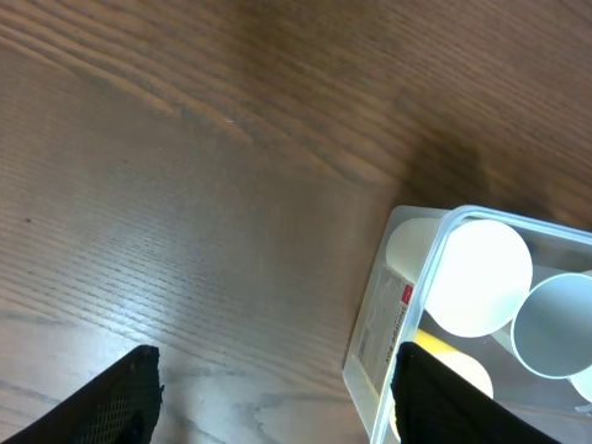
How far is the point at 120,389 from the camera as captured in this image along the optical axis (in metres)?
0.070

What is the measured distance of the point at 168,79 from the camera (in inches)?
11.36

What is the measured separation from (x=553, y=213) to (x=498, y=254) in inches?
5.87

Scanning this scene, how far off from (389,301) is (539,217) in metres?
0.177

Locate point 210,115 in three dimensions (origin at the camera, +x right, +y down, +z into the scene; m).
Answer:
(-0.065, -0.081, 0.299)

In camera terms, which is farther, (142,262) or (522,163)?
(522,163)

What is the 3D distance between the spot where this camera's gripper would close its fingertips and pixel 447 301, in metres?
0.206

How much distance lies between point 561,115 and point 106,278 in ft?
1.333

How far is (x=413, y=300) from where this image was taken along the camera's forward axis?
0.257 metres

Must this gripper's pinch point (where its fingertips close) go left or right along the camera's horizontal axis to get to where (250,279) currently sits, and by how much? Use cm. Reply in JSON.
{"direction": "left", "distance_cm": 3.0}

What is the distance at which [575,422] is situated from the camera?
0.424 meters

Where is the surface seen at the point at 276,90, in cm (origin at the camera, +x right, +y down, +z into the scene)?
(-1.5, -10.1, 30.7)

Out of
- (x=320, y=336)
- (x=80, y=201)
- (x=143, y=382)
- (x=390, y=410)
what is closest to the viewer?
(x=143, y=382)

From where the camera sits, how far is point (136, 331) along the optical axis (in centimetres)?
31.3

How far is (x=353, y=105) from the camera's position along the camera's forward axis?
0.321 m

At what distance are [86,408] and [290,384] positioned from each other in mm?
310

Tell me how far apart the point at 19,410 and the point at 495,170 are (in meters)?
0.442

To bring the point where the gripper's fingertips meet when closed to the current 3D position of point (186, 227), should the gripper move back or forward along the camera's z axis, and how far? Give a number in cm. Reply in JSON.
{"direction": "forward", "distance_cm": 21.4}

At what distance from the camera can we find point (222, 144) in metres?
0.305

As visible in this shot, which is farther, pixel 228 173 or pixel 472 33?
pixel 472 33

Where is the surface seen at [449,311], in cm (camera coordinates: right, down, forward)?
(10.1, 5.9, 27.2)

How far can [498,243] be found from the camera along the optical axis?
0.268 m

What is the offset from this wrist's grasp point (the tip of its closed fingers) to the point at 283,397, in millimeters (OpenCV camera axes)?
(-4, 120, 255)

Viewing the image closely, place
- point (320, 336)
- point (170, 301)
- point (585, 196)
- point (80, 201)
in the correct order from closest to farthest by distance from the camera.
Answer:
point (80, 201) → point (170, 301) → point (320, 336) → point (585, 196)

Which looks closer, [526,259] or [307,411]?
[526,259]

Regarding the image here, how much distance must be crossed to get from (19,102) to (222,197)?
0.159 metres

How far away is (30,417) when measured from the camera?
1.003ft
